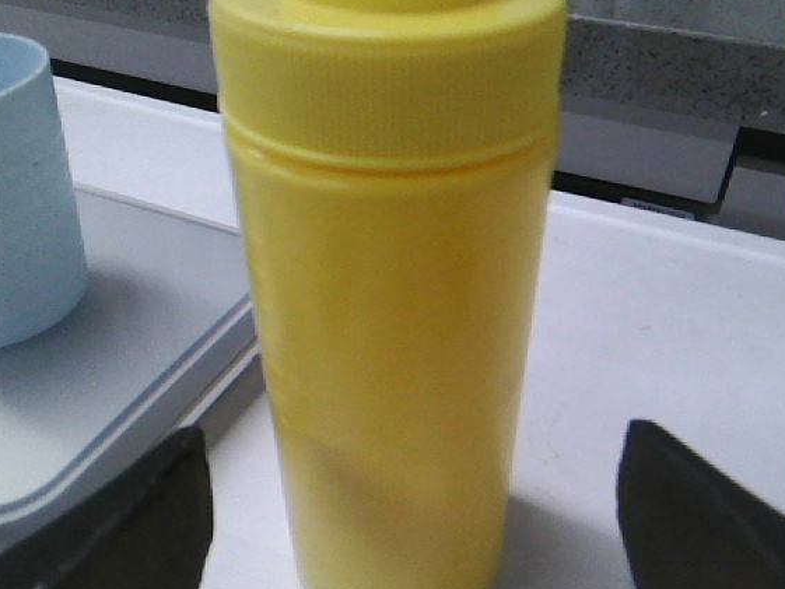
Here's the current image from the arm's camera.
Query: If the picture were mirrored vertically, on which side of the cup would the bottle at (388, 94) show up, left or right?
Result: right
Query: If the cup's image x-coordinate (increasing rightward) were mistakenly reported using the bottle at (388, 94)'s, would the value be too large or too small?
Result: too large
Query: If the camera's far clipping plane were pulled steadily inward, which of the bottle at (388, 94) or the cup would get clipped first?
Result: the cup
